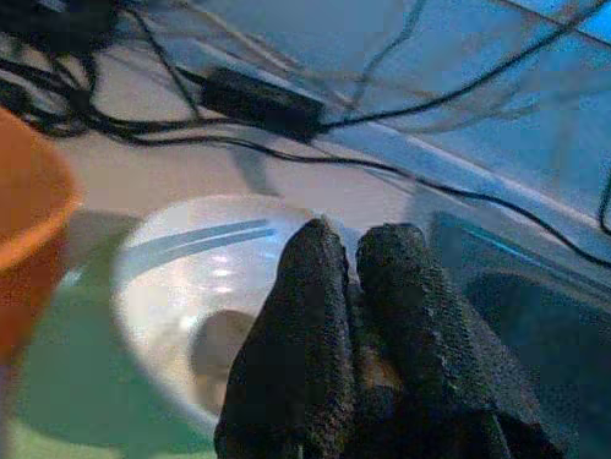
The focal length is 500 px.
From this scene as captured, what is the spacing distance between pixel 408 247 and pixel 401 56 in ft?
1.457

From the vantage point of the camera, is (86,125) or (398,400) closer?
(398,400)

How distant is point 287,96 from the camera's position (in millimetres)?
521

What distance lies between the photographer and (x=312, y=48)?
509 millimetres

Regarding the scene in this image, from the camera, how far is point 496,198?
536 millimetres

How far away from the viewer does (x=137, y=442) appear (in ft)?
0.709

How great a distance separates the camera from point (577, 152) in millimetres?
488

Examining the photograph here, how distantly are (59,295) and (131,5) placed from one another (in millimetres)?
404

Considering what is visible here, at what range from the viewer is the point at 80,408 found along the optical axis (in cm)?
21.6

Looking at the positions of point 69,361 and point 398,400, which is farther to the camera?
point 69,361

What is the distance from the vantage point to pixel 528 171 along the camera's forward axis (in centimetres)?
51.9

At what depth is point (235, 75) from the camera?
1.721 feet

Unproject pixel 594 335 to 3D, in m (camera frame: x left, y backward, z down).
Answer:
(-0.283, -0.485, 0.104)

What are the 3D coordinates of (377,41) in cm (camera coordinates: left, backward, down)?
(-7.2, -48.2, -18.8)

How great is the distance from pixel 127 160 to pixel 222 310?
183 millimetres

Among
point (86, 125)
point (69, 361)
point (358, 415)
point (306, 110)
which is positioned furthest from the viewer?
point (306, 110)

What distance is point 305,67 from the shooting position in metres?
0.521

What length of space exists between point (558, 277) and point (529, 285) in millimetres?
41

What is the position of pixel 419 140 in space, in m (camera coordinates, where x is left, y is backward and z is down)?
(-0.124, -0.535, -0.098)

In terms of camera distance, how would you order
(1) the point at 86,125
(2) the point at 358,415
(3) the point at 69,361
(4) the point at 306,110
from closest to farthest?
(2) the point at 358,415 → (3) the point at 69,361 → (1) the point at 86,125 → (4) the point at 306,110

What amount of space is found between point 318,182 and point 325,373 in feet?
1.356

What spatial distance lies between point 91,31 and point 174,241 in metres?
0.353

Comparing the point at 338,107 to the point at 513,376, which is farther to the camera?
the point at 338,107
